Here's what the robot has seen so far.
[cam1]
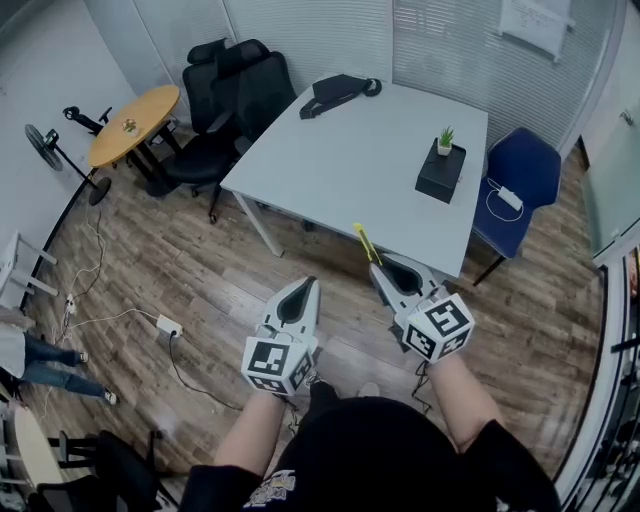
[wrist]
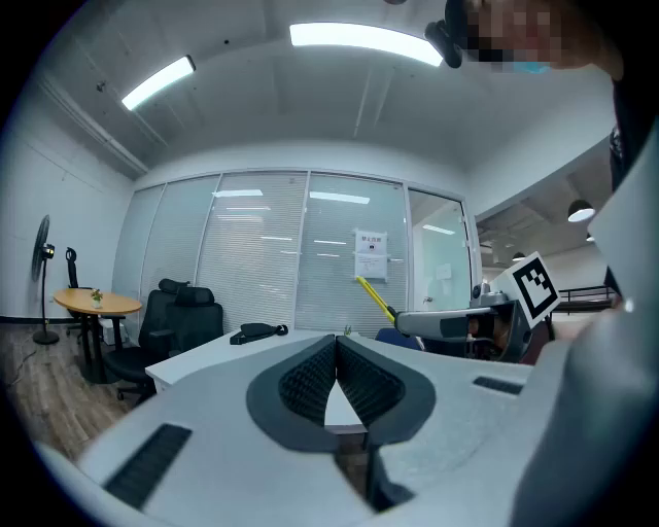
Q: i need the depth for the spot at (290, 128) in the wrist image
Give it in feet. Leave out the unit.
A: 5.4
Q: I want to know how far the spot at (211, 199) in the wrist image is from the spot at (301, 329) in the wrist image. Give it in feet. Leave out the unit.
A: 5.6
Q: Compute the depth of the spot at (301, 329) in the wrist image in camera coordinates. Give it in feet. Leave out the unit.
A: 4.2
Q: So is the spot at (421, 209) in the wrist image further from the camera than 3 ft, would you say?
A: yes
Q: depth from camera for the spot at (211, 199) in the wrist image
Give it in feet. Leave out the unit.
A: 4.7
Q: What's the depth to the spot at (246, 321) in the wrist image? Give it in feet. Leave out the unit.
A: 4.1
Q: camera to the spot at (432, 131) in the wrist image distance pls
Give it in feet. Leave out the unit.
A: 5.8
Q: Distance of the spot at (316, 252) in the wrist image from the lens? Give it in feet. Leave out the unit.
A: 4.6
